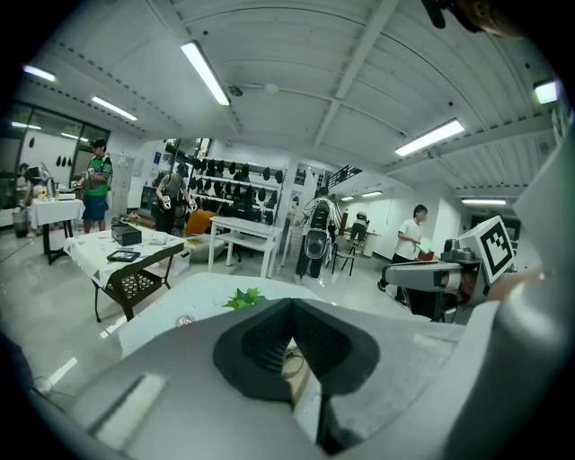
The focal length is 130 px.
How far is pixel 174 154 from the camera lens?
4.32m

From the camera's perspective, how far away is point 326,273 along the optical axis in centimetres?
257.8

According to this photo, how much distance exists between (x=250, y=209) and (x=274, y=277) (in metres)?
1.11

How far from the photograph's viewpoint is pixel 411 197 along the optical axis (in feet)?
10.05

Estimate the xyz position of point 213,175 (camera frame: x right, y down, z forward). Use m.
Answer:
(-1.589, -1.179, 2.525)

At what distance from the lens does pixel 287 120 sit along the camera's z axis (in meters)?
2.25

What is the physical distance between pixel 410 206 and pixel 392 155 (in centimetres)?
170.5

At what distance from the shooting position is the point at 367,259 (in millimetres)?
3900

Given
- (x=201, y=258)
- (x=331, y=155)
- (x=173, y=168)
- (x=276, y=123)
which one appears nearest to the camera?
(x=201, y=258)

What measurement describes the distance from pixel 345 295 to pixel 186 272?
226.8 centimetres

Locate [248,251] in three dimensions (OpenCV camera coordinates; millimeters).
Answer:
(-842, 407, 2738)

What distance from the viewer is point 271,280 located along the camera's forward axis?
0.55m

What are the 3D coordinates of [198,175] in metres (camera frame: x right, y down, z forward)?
(-1.897, -1.171, 2.411)

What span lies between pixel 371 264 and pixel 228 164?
14.559 feet

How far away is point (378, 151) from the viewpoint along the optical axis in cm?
235.5

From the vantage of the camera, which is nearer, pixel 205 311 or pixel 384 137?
pixel 205 311

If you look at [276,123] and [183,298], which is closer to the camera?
[183,298]

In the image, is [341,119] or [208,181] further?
[208,181]

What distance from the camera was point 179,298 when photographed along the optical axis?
0.991ft

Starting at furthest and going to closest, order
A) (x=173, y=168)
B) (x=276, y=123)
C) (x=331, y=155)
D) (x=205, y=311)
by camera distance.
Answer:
(x=173, y=168)
(x=331, y=155)
(x=276, y=123)
(x=205, y=311)

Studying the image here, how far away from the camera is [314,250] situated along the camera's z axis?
2.09 metres

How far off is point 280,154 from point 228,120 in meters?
4.33

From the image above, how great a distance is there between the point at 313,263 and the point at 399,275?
7.282 feet
